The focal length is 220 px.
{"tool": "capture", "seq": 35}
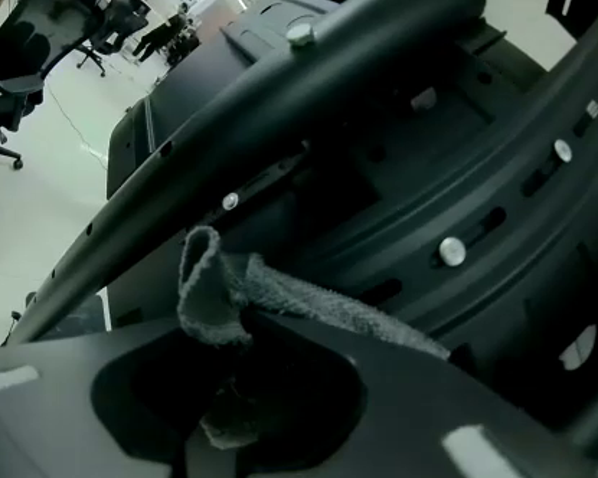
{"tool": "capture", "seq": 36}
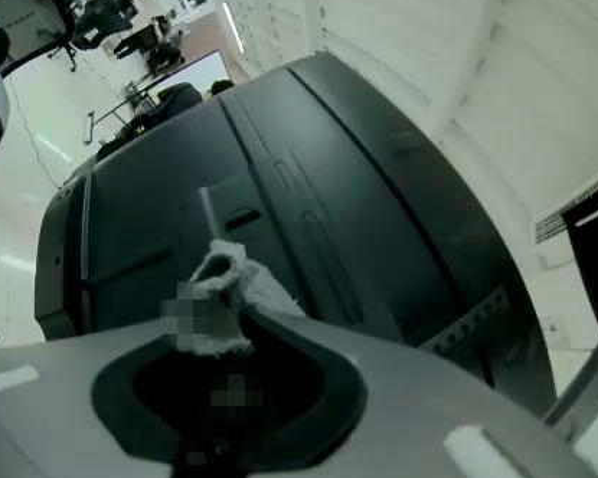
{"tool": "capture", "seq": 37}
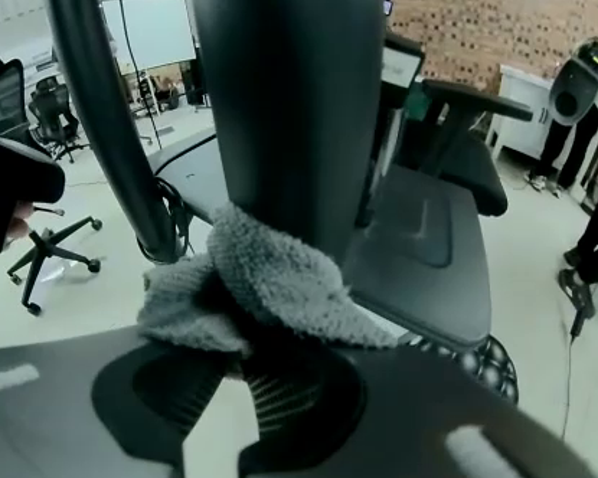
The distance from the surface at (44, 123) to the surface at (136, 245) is 2582mm.
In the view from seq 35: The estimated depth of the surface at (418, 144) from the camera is 106mm.
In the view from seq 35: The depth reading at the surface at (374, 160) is 112mm.
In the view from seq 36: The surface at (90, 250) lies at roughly 254mm from the camera.
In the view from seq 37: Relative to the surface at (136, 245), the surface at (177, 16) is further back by 661mm.
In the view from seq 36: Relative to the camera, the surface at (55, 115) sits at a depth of 1010mm.
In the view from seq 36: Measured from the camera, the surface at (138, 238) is 255mm away.
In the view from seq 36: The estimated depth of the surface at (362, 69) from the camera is 1866mm.
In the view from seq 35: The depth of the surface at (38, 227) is 675mm.
